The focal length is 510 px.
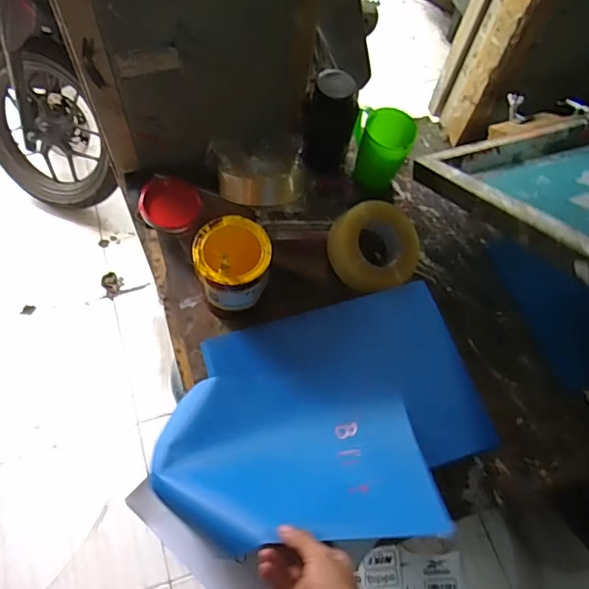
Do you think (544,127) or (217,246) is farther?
(544,127)

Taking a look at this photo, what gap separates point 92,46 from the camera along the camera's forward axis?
69.1 cm

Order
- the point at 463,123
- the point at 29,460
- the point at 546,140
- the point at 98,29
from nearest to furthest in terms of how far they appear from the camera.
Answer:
the point at 98,29
the point at 546,140
the point at 463,123
the point at 29,460

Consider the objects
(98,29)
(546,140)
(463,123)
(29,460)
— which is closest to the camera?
(98,29)

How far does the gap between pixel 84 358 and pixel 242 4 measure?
1.065 m

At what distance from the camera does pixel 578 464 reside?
2.547 feet

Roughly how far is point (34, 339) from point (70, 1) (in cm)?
106.1

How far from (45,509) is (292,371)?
2.993ft

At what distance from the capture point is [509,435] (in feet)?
2.579

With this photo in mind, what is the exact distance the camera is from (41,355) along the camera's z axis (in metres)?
1.427

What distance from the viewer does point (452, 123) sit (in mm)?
1190

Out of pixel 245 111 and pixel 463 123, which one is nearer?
pixel 245 111

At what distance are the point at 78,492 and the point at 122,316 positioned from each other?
49.0cm

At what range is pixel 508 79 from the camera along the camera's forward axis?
3.457ft

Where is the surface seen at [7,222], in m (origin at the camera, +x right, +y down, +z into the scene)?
(-0.937, -0.234, 1.634)

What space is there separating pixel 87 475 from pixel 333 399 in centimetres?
87.6

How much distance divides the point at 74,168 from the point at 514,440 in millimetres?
1453

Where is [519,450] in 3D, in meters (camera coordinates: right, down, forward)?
(0.345, 0.240, 0.778)

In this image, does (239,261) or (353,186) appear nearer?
(239,261)

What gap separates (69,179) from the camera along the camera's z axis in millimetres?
1592

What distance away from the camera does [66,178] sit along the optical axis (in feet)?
5.217

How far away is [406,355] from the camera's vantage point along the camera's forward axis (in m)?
0.745

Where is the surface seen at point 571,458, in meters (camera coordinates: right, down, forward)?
(0.422, 0.250, 0.773)
